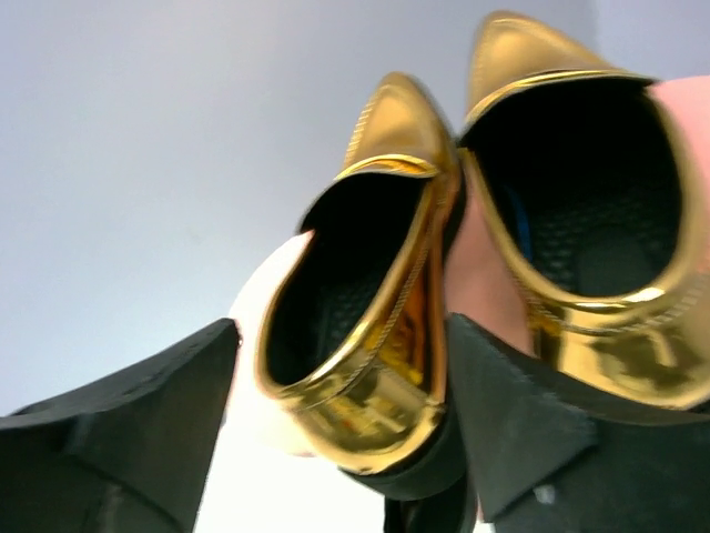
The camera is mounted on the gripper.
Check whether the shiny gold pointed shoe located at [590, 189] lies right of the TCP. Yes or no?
yes

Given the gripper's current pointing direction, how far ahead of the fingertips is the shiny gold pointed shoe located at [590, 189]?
7.6 centimetres

